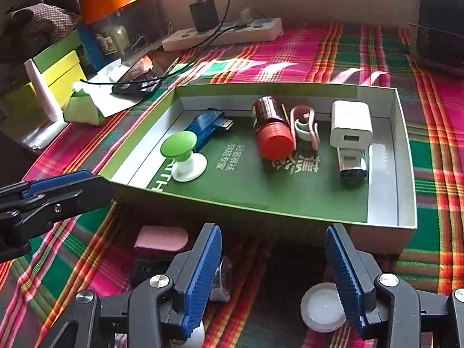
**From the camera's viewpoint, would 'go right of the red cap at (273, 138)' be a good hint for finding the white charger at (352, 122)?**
yes

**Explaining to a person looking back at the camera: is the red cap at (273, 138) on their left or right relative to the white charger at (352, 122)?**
right

